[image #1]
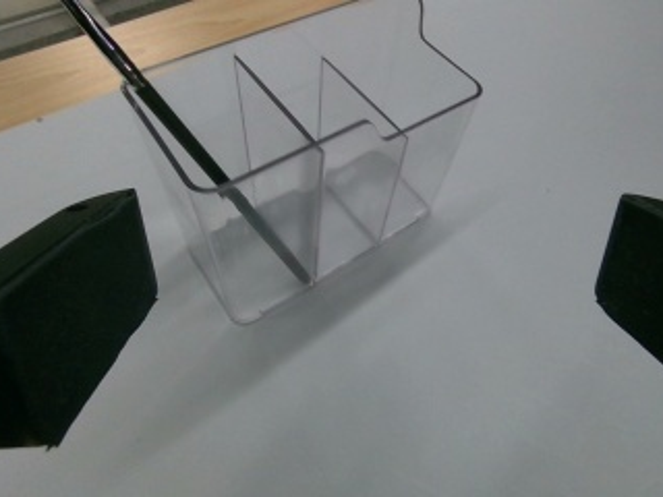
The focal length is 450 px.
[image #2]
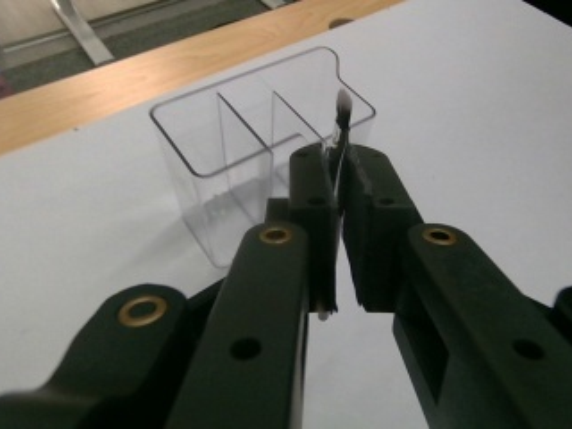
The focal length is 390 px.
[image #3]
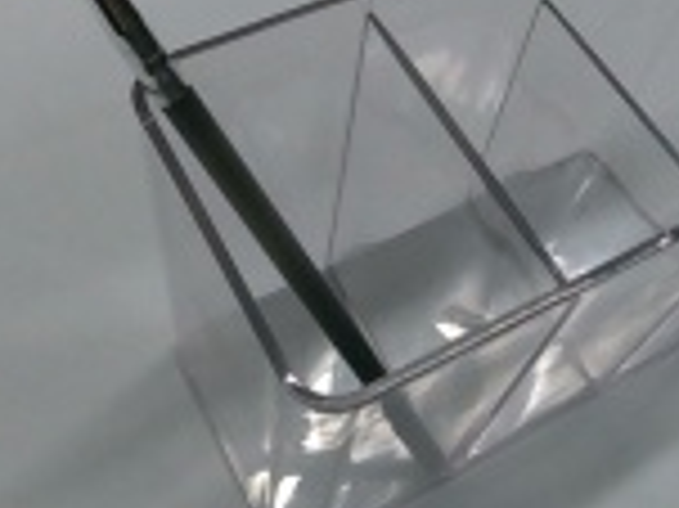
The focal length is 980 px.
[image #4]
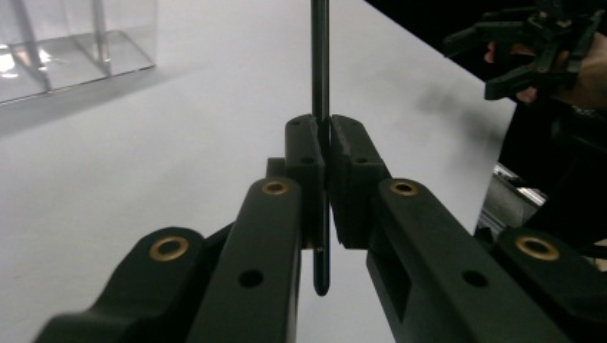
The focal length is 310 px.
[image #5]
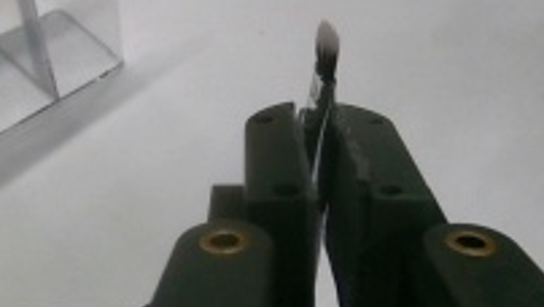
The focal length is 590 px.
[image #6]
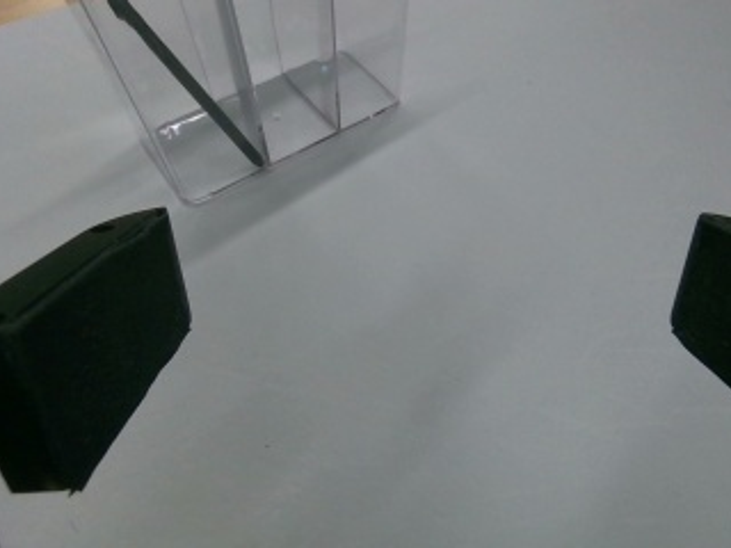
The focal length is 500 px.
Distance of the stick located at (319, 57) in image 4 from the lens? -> 0.099 m
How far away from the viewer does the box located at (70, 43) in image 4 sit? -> 0.204 m
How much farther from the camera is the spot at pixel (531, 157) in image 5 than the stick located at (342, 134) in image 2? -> 0.192 m
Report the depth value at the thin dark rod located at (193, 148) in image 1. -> 0.171 m
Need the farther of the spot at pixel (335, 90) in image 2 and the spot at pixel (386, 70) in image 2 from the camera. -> the spot at pixel (386, 70) in image 2
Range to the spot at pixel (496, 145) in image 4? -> 0.418 m
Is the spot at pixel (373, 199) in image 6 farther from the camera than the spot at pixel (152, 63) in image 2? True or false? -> false
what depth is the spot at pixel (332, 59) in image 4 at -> 0.394 m
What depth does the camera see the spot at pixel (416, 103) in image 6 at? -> 0.275 m
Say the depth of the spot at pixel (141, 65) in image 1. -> 0.349 m
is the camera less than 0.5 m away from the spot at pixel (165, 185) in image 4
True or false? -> true
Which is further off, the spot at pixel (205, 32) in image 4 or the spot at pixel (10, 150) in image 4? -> the spot at pixel (205, 32) in image 4
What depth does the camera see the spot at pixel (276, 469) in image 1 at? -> 0.184 m
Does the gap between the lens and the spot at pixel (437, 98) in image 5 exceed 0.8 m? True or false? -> false
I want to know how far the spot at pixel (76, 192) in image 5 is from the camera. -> 0.259 m
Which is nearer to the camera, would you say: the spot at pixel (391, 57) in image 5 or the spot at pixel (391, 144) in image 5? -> the spot at pixel (391, 144) in image 5
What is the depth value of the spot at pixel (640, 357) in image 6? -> 0.195 m
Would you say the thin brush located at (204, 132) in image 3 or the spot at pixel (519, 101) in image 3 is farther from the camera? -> the spot at pixel (519, 101) in image 3
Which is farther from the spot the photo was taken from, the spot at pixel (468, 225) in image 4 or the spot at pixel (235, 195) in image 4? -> the spot at pixel (468, 225) in image 4
